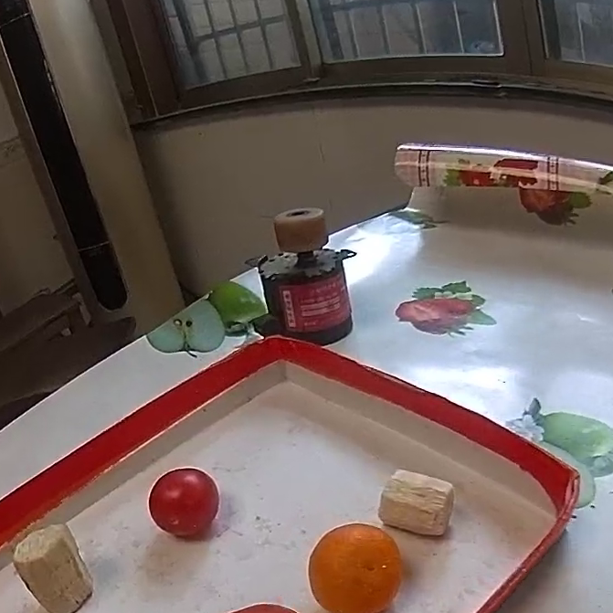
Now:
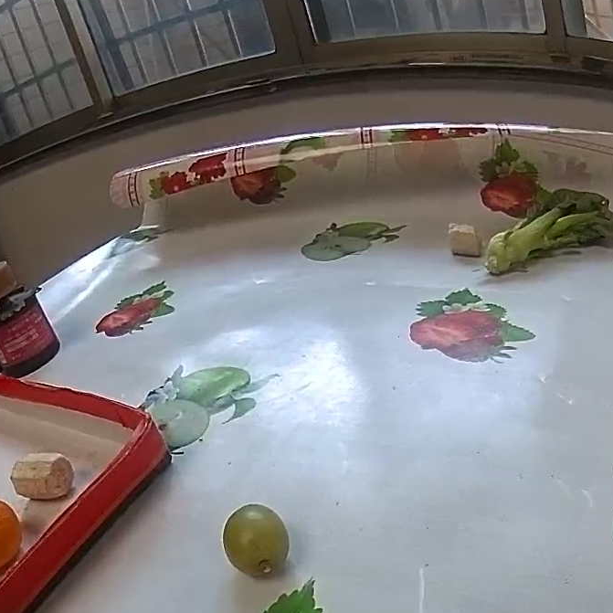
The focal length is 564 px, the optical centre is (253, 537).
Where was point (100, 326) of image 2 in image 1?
[401, 314]
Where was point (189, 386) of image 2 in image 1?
[555, 430]
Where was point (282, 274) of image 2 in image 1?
[604, 318]
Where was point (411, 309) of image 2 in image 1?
out of view
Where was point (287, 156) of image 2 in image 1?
[604, 186]
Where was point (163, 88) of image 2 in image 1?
[376, 65]
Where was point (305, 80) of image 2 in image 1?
[535, 94]
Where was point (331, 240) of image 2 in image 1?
out of view
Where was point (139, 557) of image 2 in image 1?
out of view
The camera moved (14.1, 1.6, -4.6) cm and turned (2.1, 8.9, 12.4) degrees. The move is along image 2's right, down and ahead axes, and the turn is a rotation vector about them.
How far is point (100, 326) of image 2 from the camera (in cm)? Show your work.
Match in image 1: (401, 314)
Lens distortion: too large to triangulate
Depth ≈ 43.8 cm
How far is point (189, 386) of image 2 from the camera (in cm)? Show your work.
Match in image 1: (555, 430)
Lens distortion: too large to triangulate
Depth ≈ 33.2 cm
